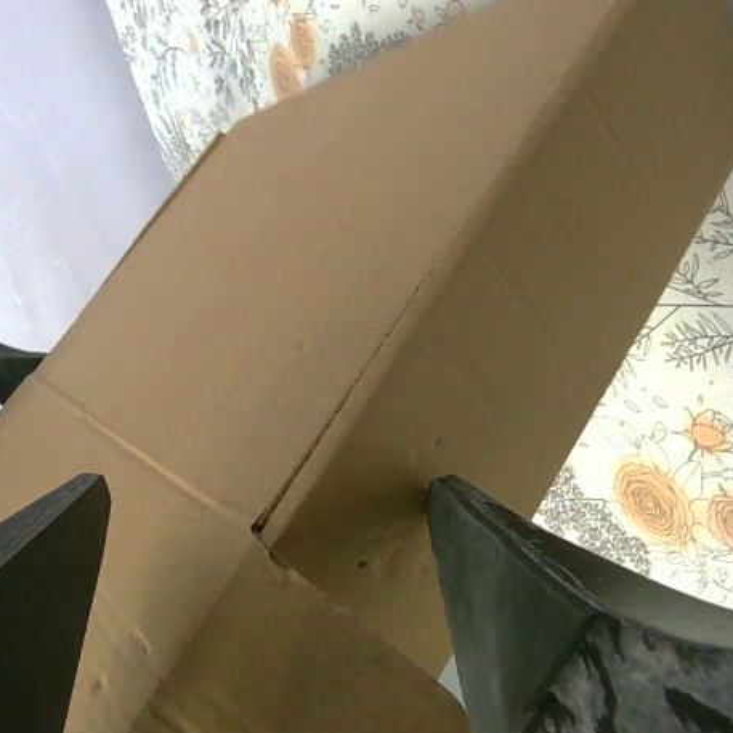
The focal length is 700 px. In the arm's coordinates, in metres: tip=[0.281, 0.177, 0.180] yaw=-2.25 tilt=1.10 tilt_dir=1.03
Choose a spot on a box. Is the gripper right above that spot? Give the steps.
Box: pixel (352, 332)
Spot straight below the gripper: (457, 388)
Gap right in the picture ≈ -0.019 m
Gap up in the picture ≈ 0.011 m
Picture right, in the arm's axes = (cos(yaw), sin(yaw)) = (cos(-2.25), sin(-2.25)) = (-0.628, -0.778)
Picture up, in the arm's axes = (-sin(yaw), cos(yaw)) = (0.778, -0.628)
Move = gap right × picture right + gap up × picture up = -0.019 × (-0.628, -0.778) + 0.011 × (0.778, -0.628) = (0.020, 0.008) m
New position = tip + move = (0.281, 0.177) + (0.020, 0.008) = (0.301, 0.185) m
Distance to move = √(0.020² + 0.008²) = 0.022 m
Lined up (within 0.02 m)? 0.022 ≥ 0.02, so no
